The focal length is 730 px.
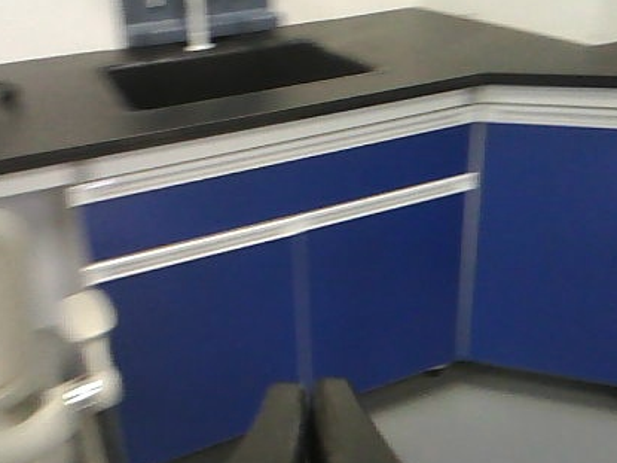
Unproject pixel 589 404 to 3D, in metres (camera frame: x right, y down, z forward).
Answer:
(0.625, 0.385, 1.622)

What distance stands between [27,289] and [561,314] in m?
1.16

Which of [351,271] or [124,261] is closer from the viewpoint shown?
[124,261]

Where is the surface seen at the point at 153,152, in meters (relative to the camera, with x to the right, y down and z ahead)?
(-0.248, -0.126, 1.169)

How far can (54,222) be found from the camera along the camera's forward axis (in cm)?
124.2

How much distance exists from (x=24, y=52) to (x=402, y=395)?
115.3cm

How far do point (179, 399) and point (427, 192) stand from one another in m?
0.63

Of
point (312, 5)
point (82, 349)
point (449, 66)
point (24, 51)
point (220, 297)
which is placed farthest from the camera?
point (312, 5)

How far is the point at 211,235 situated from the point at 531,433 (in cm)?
82.2

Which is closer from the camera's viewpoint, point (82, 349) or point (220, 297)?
point (82, 349)

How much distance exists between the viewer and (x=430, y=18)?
6.115 ft

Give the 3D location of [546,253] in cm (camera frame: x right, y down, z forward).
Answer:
(48.9, 4.6, 150.2)

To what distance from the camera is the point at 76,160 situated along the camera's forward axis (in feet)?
3.63

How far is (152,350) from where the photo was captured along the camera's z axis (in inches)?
51.88

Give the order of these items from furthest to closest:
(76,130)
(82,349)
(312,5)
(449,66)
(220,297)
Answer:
(312,5) > (449,66) > (220,297) > (76,130) > (82,349)

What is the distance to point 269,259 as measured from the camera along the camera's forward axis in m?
1.35

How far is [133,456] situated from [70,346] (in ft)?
1.60

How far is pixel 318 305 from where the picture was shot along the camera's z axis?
4.745 feet

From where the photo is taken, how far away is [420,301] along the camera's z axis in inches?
61.55

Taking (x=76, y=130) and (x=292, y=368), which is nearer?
(x=76, y=130)

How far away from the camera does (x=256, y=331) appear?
140.3 cm

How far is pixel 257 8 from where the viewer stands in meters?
1.79

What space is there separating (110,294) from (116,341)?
0.10m
